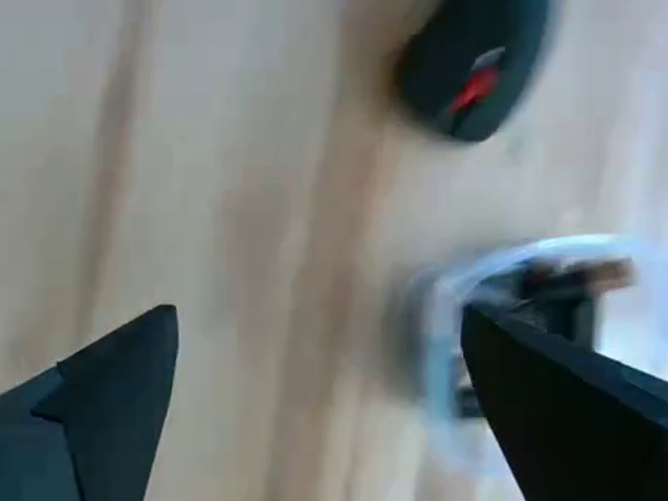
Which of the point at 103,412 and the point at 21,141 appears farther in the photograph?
the point at 21,141

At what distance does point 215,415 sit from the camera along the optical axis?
199 mm

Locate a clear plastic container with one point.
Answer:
(523,319)

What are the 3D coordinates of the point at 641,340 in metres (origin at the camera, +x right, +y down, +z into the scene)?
(0.200, 0.059, 0.339)

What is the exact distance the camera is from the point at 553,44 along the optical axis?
26.9 centimetres

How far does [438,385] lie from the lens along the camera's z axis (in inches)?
8.30

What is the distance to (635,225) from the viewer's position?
1.053 ft

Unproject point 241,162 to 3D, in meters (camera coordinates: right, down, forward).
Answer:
(-0.038, -0.036, 0.192)

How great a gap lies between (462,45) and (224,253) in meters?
0.132

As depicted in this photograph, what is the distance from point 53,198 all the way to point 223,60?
82 millimetres

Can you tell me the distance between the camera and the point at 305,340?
0.707ft

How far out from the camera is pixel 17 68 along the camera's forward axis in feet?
0.494

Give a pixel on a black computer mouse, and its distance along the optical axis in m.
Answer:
(474, 57), 0.208 m

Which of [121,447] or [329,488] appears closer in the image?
[121,447]

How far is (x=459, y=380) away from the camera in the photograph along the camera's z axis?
8.93 inches

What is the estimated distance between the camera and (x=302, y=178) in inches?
8.13

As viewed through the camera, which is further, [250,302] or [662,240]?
[662,240]

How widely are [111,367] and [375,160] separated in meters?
0.171

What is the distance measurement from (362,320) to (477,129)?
0.329 feet
